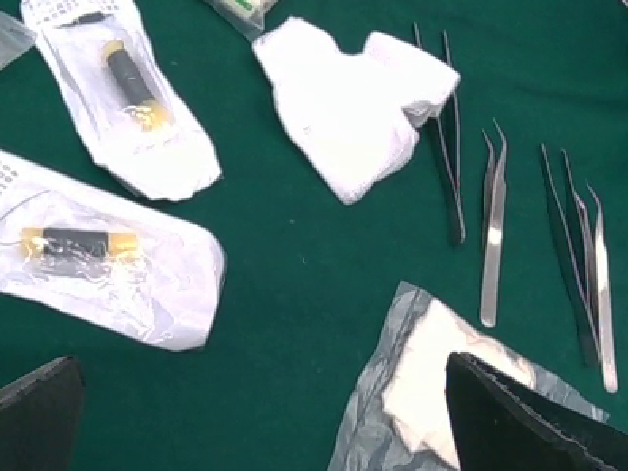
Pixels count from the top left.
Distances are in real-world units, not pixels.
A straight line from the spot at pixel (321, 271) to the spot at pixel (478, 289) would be 0.088 metres long.
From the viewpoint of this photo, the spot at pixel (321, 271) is 0.281 metres away.
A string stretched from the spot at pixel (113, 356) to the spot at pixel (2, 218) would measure 0.067 metres.
